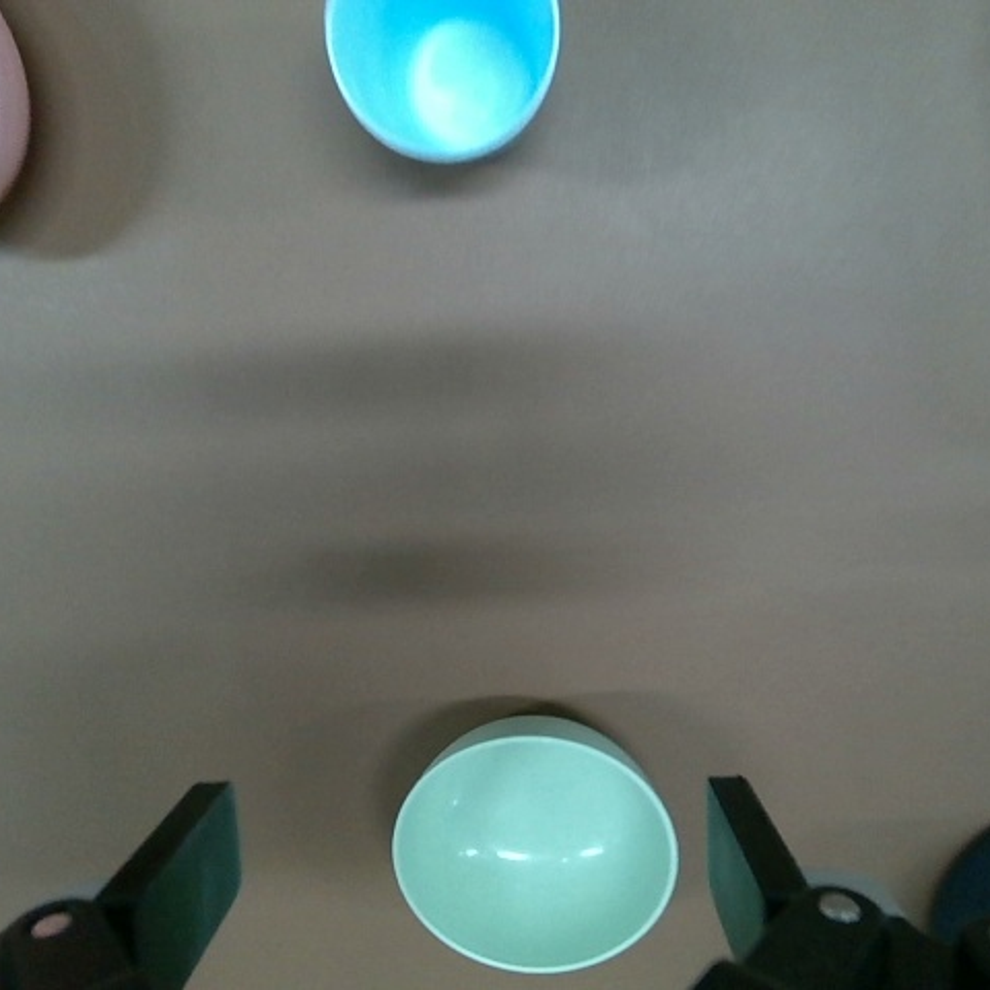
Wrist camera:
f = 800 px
Q1. From the wrist camera view, is the blue bowl at (446, 77) on the gripper's left side? Answer yes or no.
A1. Yes

Q2. After going 0.4 metres forward, am I still short of the blue bowl at (446, 77)? Answer yes or no.
A2. No

